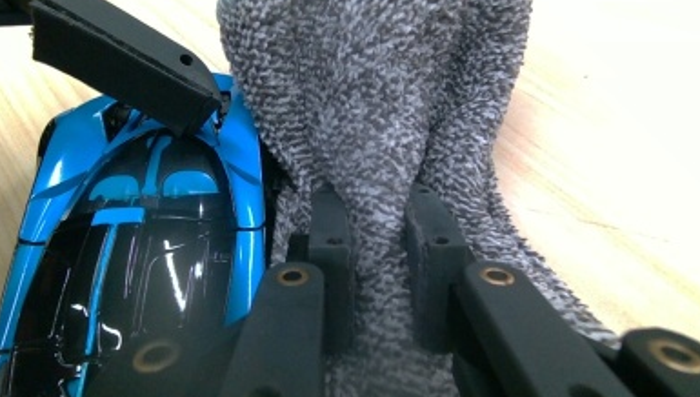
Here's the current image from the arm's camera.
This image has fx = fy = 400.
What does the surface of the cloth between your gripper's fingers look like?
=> It looks fuzzy, with a speckled mix of dark and light grey.
How far off is the spot at column 630, row 179 from whoever took this picture? A rough figure will do.
=> 124 millimetres
Distance of the spot at column 664, row 252 from the lens? A rough figure will do.
=> 114 millimetres
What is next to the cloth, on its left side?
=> A blue and black toy car is to the left of the cloth.
Am I right that the spot at column 482, row 303 is closer to the camera than the spot at column 550, row 166, or not?
=> yes
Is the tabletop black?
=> No, it's light wood-coloured.
Camera distance of the fuzzy grey cloth at column 380, row 90? A rough figure will do.
=> 80 millimetres
